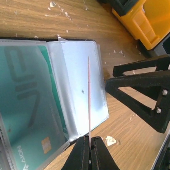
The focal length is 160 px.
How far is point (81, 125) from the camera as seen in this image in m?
0.161

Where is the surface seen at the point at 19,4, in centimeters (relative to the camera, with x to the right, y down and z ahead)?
(-5.3, -6.5, 13.1)

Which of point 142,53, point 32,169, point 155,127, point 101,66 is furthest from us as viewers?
point 142,53

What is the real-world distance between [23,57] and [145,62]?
159 mm

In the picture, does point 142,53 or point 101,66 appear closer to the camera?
point 101,66

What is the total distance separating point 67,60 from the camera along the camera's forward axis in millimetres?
153

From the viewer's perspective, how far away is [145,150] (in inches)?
12.96

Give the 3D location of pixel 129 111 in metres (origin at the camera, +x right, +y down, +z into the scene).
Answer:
(0.080, 0.048, 0.282)

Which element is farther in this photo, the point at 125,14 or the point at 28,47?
the point at 125,14

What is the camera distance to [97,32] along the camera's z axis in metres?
0.220

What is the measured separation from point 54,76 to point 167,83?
105mm

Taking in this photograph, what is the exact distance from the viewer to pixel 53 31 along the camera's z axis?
0.157m

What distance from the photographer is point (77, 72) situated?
0.532 feet

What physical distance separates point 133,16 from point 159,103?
0.137 meters

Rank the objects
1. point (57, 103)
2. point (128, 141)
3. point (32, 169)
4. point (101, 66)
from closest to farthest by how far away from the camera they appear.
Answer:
1. point (32, 169)
2. point (57, 103)
3. point (101, 66)
4. point (128, 141)

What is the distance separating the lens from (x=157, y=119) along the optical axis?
0.162 metres

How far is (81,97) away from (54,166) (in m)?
0.069

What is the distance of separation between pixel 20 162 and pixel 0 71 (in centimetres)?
5.9

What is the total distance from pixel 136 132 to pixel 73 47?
0.217m

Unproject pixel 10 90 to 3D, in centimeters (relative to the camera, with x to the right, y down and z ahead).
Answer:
(-4.7, 0.3, 10.3)

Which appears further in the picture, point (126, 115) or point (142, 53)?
point (142, 53)

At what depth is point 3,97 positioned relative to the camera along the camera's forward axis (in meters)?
0.099

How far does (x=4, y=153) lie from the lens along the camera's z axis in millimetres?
100
